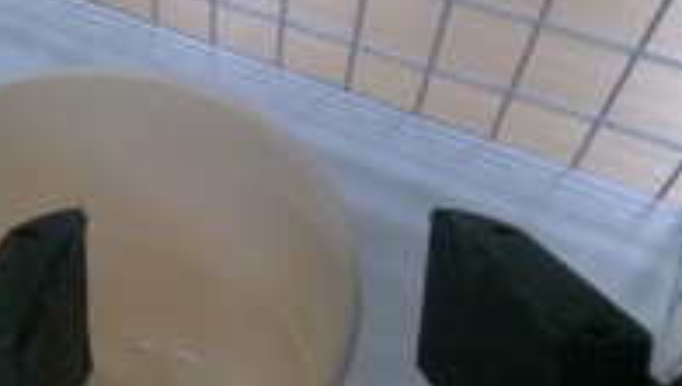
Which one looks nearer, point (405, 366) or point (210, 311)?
point (210, 311)

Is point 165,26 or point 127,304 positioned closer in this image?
point 127,304

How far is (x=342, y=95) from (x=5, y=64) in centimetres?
12.1

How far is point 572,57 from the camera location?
1.025 feet

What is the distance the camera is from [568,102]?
29.4 cm

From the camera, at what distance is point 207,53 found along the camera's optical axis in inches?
10.69

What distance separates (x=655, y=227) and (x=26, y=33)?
8.71 inches

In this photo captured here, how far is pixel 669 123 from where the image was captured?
29.3cm

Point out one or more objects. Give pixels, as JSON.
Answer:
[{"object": "cup", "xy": [203, 241]}]

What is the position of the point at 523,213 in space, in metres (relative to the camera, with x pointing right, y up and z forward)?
(0.052, -0.006, 0.239)

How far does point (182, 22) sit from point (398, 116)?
9.9 cm

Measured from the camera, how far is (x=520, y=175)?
249mm

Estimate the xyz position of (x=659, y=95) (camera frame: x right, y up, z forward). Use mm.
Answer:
(112, 35, 302)

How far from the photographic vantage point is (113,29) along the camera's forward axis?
10.87 inches

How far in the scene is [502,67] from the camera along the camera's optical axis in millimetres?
303

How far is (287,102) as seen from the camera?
0.259 meters

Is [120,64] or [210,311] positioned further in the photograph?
[120,64]
